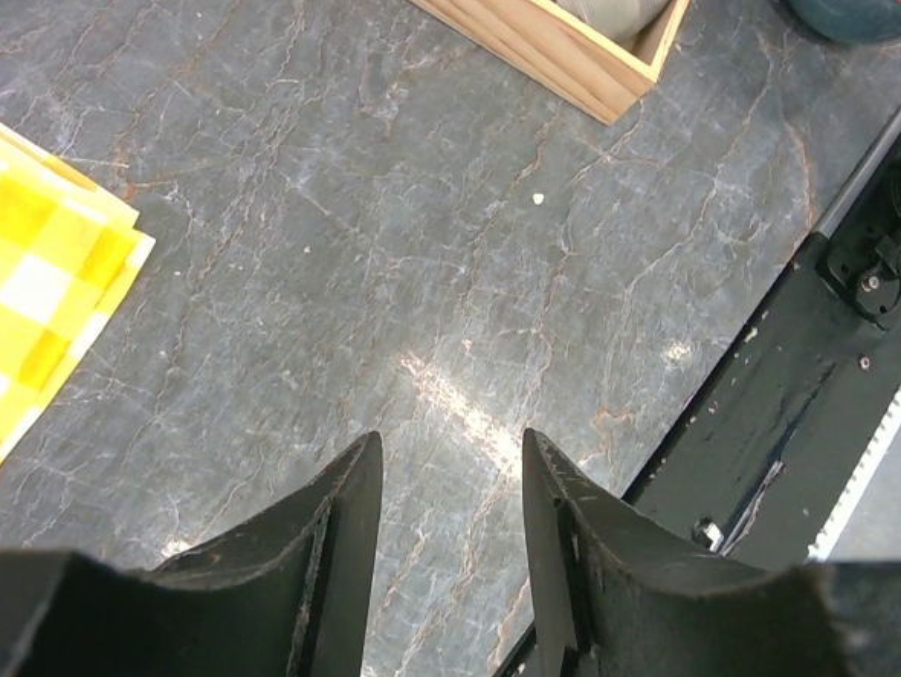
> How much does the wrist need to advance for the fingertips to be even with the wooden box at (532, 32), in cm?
26.8 centimeters
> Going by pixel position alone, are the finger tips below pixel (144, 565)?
No
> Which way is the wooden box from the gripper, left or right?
Right
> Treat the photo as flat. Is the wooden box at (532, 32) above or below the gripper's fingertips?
Above
